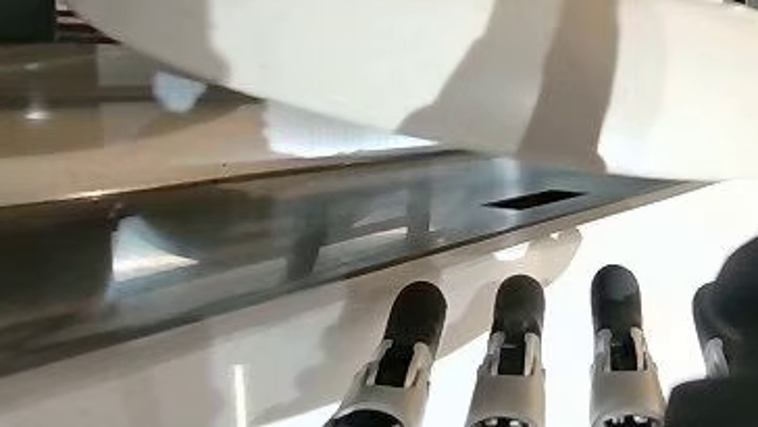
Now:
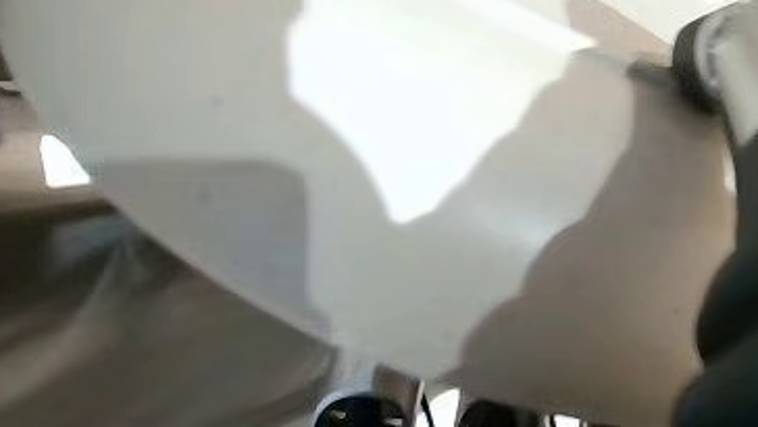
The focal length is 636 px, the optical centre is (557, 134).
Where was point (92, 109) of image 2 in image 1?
[136, 4]
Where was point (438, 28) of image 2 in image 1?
out of view
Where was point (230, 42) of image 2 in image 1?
out of view
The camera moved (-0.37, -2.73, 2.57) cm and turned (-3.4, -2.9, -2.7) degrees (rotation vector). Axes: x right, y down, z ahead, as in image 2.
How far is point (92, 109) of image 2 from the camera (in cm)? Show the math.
Match in image 1: (136, 4)
Lens distortion: small
Corrected for the turn = (136, 4) rotated by (3.4, 2.9, 2.7) degrees = (182, -50)
Parallax in y = -50 - 109 = -159 px
Pixels from centre = -50 - 134 = -184 px
Depth = (focal length * move down - pixels from centre * move ahead) / parallax = (636 * (-2.73) - (-184) * 2.57) / (-159) = (-1736.28 - (-472.88)) / (-159) = -1263.4 / (-159) = 7.9 cm
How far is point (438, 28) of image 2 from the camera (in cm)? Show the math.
Match in image 1: out of view, so can't triangulate
Estimated depth: about 8.6 cm
